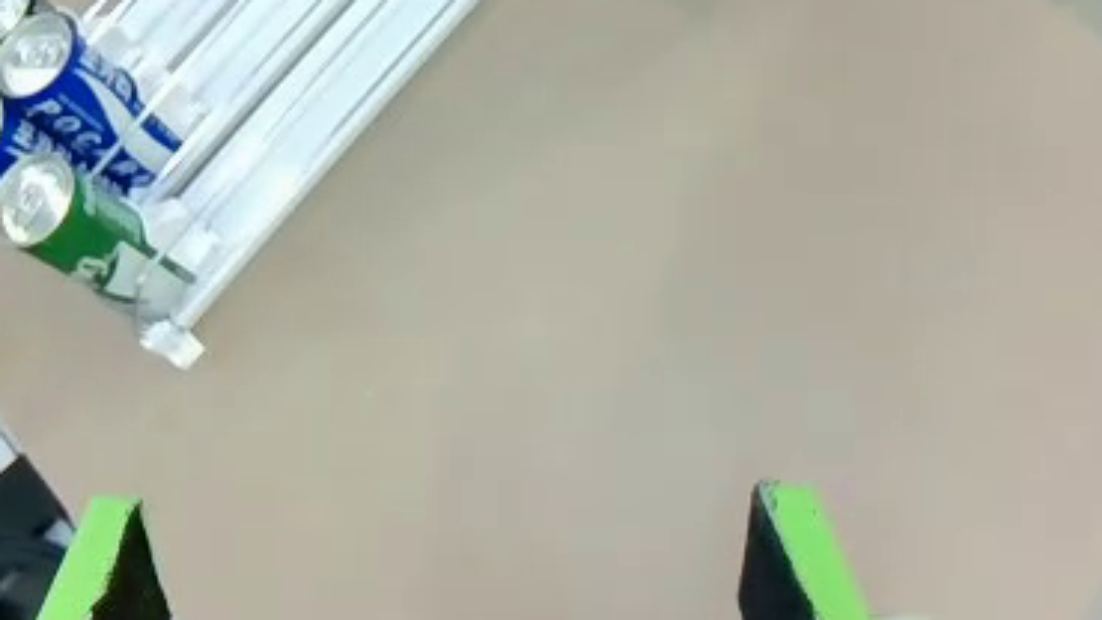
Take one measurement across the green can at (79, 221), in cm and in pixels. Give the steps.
True span: about 5.0 cm
Edges: (52, 267), (101, 185)
Apparent span = sqrt((101 - 52)^2 + (267 - 185)^2) = 96 px
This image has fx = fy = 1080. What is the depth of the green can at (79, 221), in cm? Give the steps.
Distance = focal length * true span / apparent span = 1080 * 5.0 / 96 = 56.2 cm
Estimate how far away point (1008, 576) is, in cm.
45.9
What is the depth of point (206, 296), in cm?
63.4
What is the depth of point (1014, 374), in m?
0.496
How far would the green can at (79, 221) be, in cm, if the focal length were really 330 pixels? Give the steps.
Distance = focal length * true span / apparent span = 330 * 5.0 / 96 = 17.2 cm
